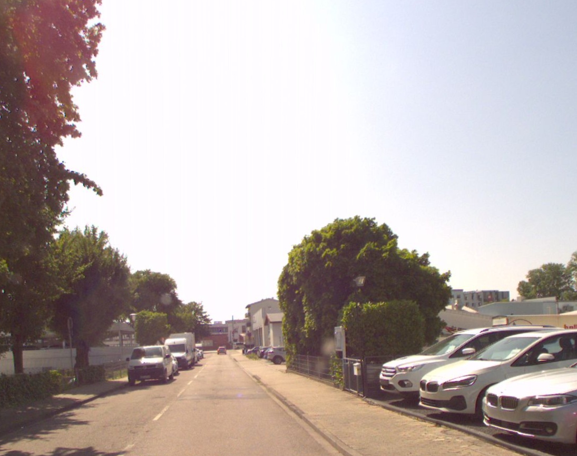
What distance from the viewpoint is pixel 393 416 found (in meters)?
10.3

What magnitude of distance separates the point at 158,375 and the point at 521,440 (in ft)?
63.4

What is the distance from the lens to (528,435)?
6548mm

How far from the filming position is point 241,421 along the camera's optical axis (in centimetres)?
1054

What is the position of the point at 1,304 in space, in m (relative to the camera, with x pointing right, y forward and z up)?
(-9.76, 16.16, -2.42)

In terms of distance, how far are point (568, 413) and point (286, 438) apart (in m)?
4.22

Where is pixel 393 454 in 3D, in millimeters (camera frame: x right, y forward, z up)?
(1437, 6740, -3041)

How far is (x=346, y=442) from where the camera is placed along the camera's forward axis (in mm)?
7873

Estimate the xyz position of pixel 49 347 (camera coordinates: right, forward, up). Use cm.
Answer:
(-3306, 6543, -1568)

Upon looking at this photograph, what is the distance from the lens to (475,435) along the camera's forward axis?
298 inches

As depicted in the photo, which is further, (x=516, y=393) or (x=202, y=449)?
(x=202, y=449)

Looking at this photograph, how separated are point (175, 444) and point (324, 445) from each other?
8.10 ft

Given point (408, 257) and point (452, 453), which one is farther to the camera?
point (408, 257)

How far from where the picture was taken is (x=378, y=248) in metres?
19.0

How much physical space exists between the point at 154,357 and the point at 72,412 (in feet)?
35.8

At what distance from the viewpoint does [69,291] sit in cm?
1940

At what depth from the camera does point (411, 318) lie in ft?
55.3

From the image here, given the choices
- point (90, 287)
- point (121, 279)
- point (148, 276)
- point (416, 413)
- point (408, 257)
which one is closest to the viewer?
point (416, 413)

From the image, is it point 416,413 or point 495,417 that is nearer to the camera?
point 495,417

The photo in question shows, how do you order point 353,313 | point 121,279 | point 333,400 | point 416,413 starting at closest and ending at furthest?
point 416,413 < point 333,400 < point 353,313 < point 121,279

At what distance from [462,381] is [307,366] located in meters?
14.5

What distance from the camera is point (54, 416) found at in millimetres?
12827

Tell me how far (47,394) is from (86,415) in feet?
21.5
